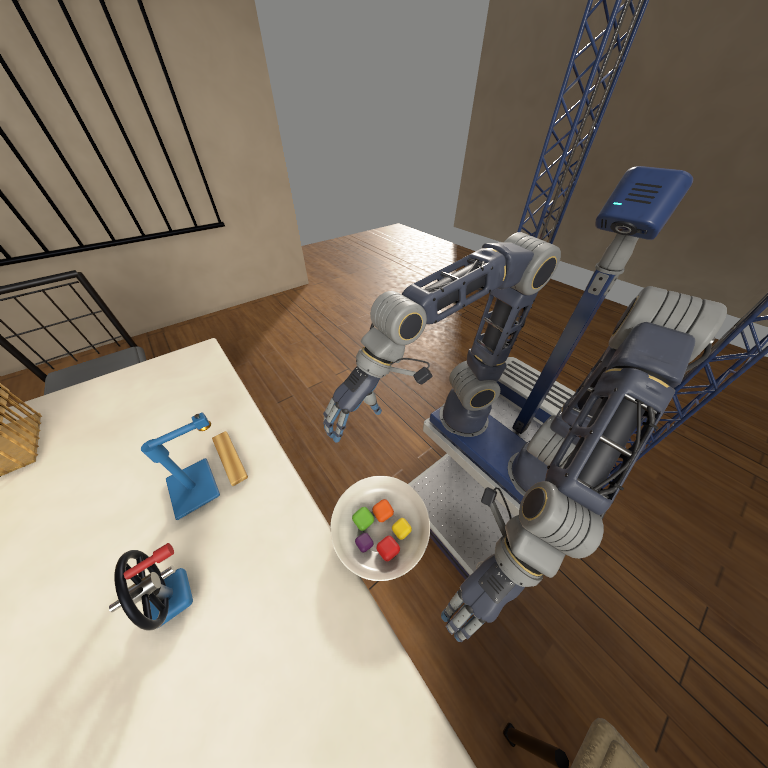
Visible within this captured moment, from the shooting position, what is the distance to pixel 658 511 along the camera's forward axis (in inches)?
62.22

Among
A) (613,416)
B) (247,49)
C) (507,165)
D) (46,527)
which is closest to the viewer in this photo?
(613,416)

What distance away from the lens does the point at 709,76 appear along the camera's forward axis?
256.2 centimetres

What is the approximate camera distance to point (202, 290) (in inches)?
114.61

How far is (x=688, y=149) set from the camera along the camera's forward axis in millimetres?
2827

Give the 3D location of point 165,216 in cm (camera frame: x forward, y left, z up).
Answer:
(237.2, 183.9, 141.0)

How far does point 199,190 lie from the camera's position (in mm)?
2471

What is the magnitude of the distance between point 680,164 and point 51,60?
523.7 centimetres

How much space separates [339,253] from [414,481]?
3.890 meters

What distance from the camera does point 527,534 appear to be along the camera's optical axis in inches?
14.73

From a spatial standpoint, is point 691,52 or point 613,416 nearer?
point 613,416

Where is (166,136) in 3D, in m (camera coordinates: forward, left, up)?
(2.182, 1.684, 1.916)

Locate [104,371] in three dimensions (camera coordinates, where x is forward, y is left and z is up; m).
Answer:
(1.617, 1.604, 0.072)

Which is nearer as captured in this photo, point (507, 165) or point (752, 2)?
point (752, 2)

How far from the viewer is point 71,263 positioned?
224.4 cm

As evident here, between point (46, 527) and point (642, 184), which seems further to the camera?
point (46, 527)

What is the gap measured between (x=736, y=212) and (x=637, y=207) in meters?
4.075

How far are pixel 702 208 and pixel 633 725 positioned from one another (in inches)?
169.92

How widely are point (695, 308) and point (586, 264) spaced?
4.565 metres

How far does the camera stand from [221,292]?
303.2 centimetres

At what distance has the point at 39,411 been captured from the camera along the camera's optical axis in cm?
108.8

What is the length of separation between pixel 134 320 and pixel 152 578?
302.2 centimetres

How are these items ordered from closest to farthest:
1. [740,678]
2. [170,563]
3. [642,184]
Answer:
[642,184] < [170,563] < [740,678]
